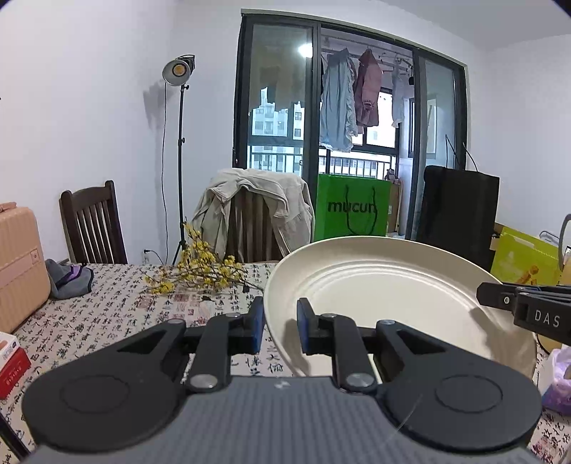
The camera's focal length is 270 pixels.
The distance between the lens and the surface at x=367, y=62 is 250.7 centimeters.
The distance between the lens and the large cream plate at x=392, y=285 is 21.3 centimeters.
The distance between the lens and the table at x=125, y=314 is 49.7 centimeters.
The distance between the lens and the grey cloth at x=67, y=281 is 55.4 centimeters.
The distance between the lens and the surface at x=323, y=142 is 289.2 centimeters.
The distance between the lens and the surface at x=129, y=343 is 7.3 centimeters.
The camera is separated from the surface at x=463, y=253 by 67.8 centimeters.
Relative to the camera, the surface at x=392, y=91 sits at a depth of 286.3 centimeters.
